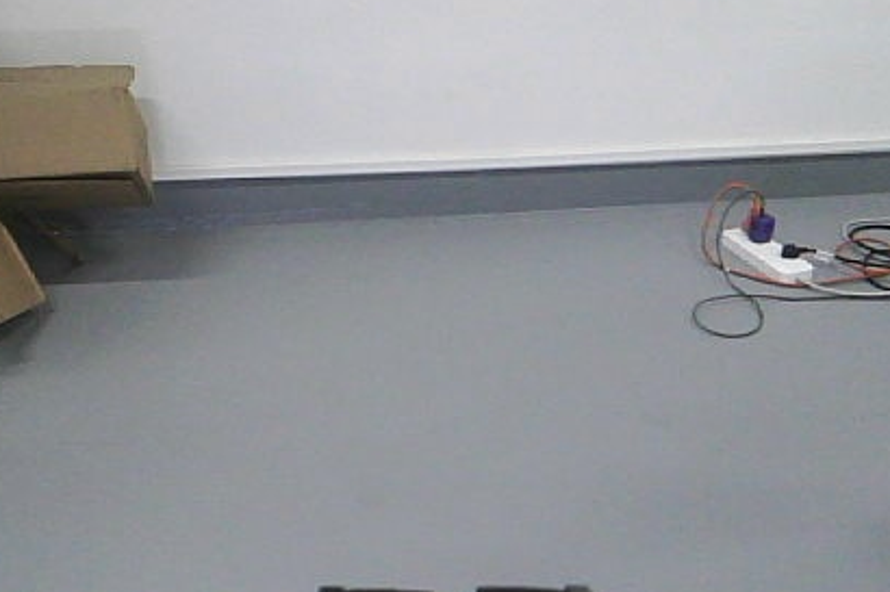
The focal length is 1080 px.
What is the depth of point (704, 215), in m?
2.414
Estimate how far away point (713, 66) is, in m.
2.300
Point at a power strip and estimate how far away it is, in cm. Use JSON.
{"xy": [765, 259], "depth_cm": 218.2}
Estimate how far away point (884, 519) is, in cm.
155.8
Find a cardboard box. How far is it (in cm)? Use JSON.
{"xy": [51, 135], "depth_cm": 189.3}
